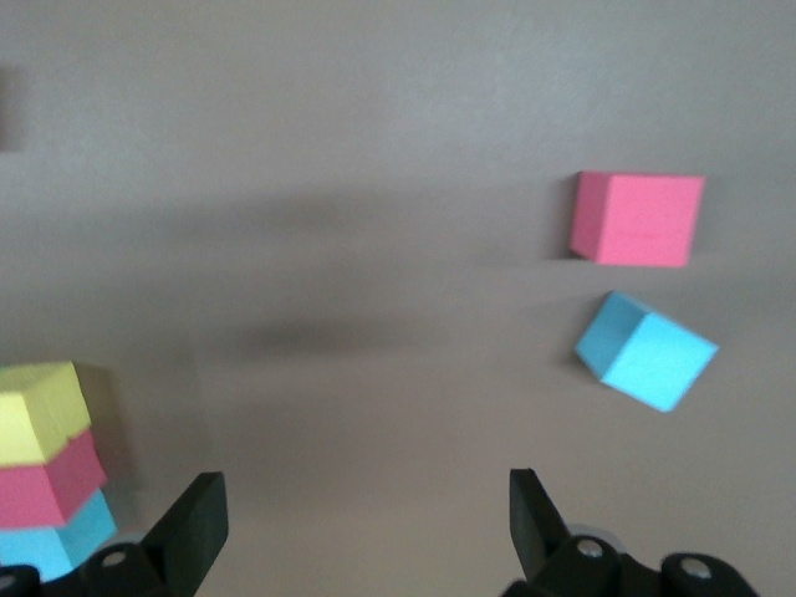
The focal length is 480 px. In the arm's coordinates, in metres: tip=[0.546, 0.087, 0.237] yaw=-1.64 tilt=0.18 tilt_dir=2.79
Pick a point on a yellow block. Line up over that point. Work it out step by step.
Yellow block: at (42, 404)
Going straight down, the gripper lands at: (399, 288)
Offset right in the image ≈ -0.295 m
Offset up in the image ≈ -0.089 m
Image right, in the arm's axes = (cos(yaw), sin(yaw)) = (cos(-1.64), sin(-1.64)) = (-0.069, -0.998)
Image up, in the arm's axes = (-sin(yaw), cos(yaw)) = (0.998, -0.069)
Move = offset right * image right + offset up * image up = -0.295 * (-0.069, -0.998) + (-0.089) * (0.998, -0.069) = (-0.068, 0.301) m
Target = tip + move = (0.546, 0.087) + (-0.068, 0.301) = (0.478, 0.388) m
Length of the move = sqrt((-0.068)^2 + 0.301^2) = 0.309 m
Lined up to begin with (within 0.02 m)? 0.309 >= 0.02, so no
